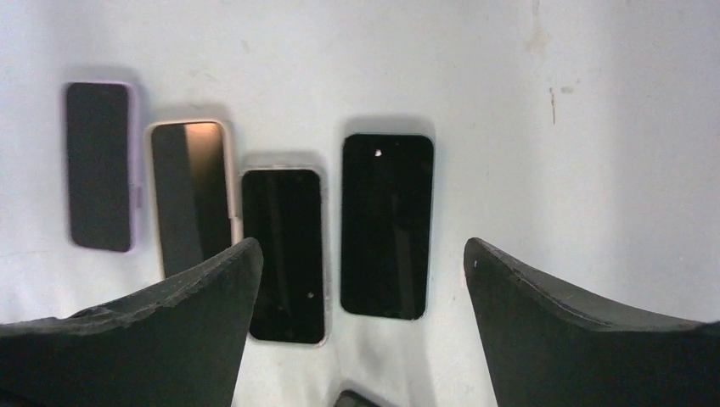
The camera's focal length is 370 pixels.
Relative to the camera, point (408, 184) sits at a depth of 27.9 cm.
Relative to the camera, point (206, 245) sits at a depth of 30.9 cm.
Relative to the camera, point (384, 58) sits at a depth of 27.9 cm.
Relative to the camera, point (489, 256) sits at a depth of 12.1 cm.
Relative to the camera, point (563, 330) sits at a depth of 7.6 cm.
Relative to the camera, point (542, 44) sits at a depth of 25.9 cm.
